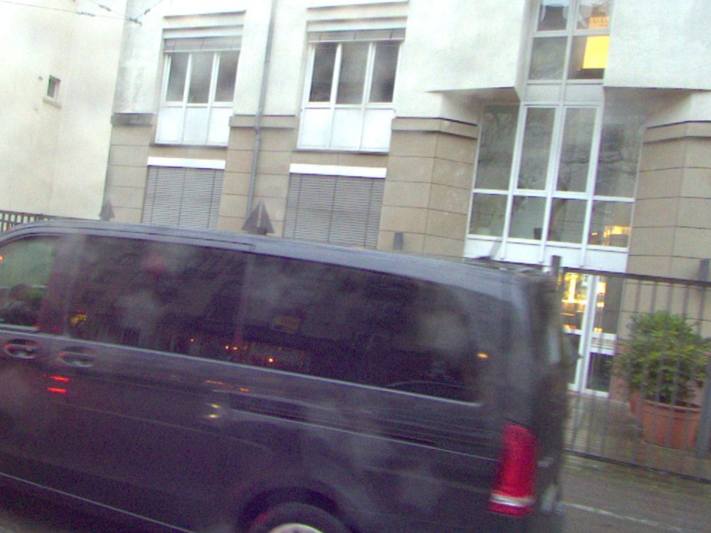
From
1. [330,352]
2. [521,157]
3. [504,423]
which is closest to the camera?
[504,423]

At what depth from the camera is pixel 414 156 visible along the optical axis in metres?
14.7

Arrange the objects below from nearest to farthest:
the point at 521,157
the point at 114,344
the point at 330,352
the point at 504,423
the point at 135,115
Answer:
the point at 504,423 < the point at 330,352 < the point at 114,344 < the point at 521,157 < the point at 135,115

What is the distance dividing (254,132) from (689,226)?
8529 mm

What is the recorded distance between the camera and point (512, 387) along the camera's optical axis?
3.13 metres

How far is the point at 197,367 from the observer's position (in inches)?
141

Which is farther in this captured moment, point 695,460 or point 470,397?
point 695,460

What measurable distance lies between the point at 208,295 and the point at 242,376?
0.49 meters

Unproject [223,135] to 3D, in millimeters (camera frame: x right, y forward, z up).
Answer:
(-3044, 16486, 2893)

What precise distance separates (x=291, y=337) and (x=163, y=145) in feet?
46.7

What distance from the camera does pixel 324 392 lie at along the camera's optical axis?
131 inches

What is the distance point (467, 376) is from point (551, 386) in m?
0.33

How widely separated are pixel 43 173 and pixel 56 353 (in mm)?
23304

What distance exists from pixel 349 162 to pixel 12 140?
14185mm

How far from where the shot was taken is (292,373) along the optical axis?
345cm

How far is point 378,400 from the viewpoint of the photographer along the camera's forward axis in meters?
3.24

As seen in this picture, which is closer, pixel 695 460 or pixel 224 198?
pixel 695 460

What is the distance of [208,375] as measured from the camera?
11.5 ft

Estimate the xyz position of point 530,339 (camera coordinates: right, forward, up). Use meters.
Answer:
(0.72, 3.17, -0.30)

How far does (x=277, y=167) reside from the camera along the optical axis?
617 inches

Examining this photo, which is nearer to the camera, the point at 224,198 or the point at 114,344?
the point at 114,344

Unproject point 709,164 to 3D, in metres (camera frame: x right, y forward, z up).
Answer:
(5.77, 13.05, 1.60)

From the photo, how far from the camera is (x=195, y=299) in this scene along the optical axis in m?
3.52
